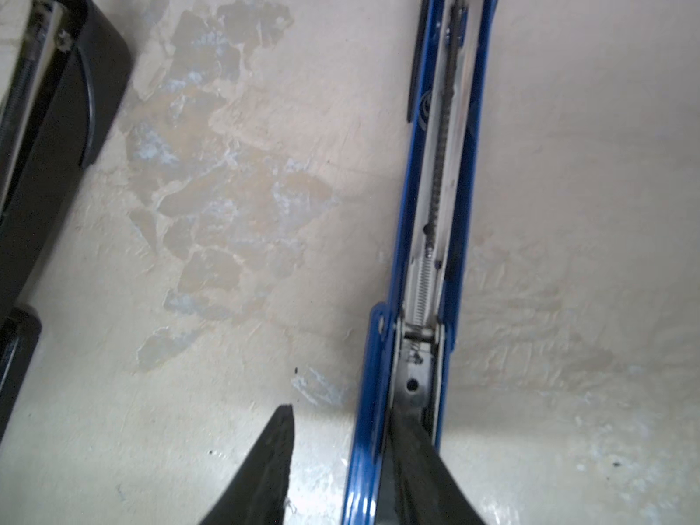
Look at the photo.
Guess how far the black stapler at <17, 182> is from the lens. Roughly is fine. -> 12 centimetres
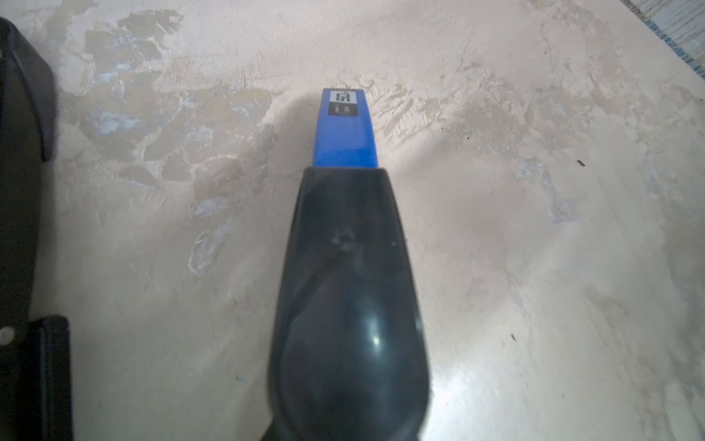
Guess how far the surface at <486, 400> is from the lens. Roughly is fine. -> 14 centimetres
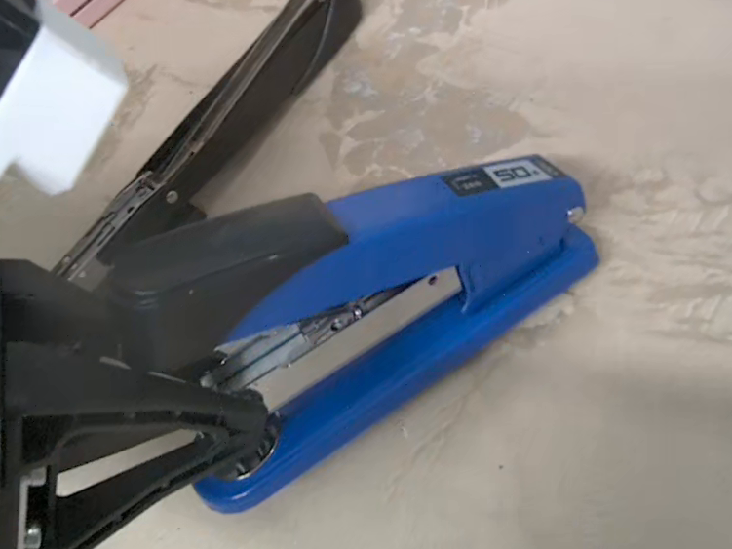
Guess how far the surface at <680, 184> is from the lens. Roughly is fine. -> 24 centimetres
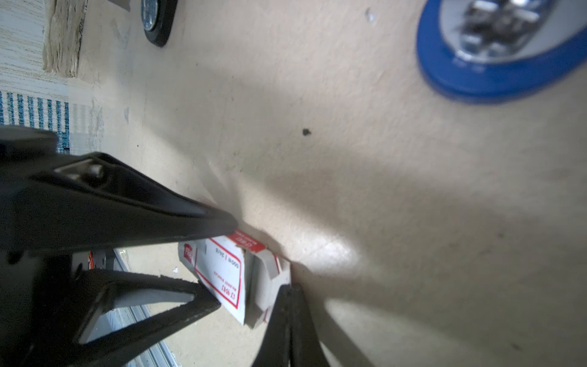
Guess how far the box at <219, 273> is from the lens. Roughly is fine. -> 12 centimetres
